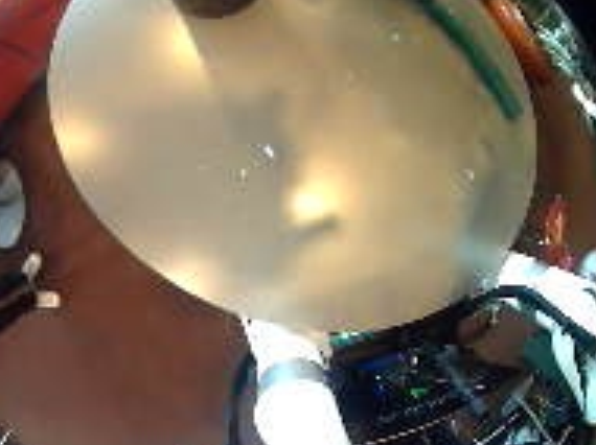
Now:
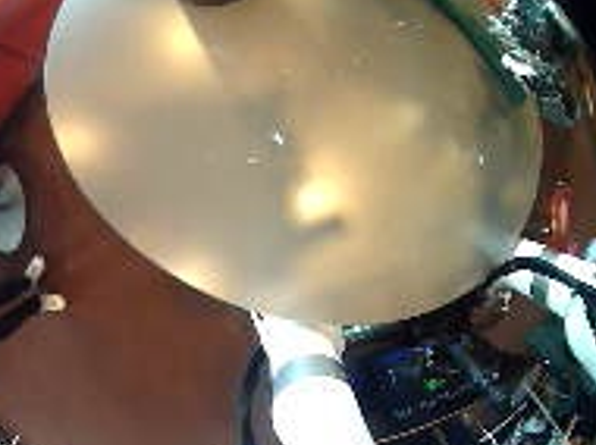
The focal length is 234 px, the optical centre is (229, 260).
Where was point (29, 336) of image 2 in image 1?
[24, 332]
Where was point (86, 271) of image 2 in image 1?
[81, 269]
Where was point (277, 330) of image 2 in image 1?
[265, 334]
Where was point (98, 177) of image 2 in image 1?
[95, 178]
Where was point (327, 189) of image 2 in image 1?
[320, 196]
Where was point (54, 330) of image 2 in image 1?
[49, 327]
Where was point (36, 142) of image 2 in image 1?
[36, 141]
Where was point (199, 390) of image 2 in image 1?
[191, 391]
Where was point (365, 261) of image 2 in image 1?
[355, 267]
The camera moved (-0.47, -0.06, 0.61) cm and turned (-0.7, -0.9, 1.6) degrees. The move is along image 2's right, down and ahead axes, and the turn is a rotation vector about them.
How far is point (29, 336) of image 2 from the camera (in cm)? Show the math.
In image 1: (24, 332)
Lens distortion: too large to triangulate
Depth ~ 142.1 cm
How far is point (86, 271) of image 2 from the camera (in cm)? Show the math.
In image 1: (81, 269)
Lens distortion: too large to triangulate
Depth ~ 134.9 cm
